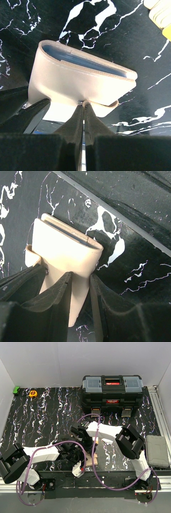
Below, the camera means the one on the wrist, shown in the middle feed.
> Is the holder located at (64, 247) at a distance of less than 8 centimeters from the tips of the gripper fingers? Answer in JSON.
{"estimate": true}
